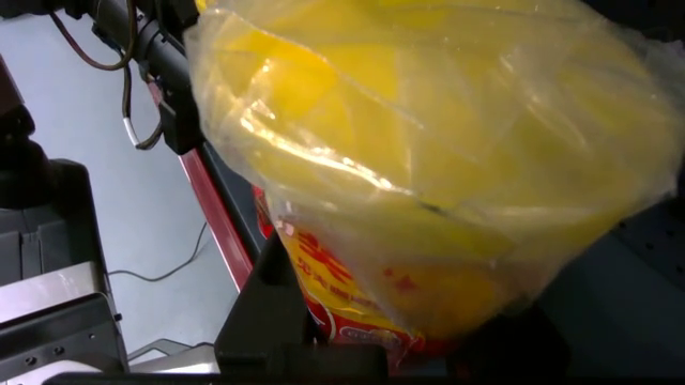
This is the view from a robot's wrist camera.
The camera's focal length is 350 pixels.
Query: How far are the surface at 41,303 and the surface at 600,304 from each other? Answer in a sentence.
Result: I get 59.5 cm.
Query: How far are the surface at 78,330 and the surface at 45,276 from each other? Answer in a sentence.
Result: I get 8.1 cm.
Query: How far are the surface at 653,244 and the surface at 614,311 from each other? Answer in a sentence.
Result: I get 6.9 cm.
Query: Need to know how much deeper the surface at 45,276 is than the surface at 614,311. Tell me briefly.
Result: Around 14.4 cm deeper.
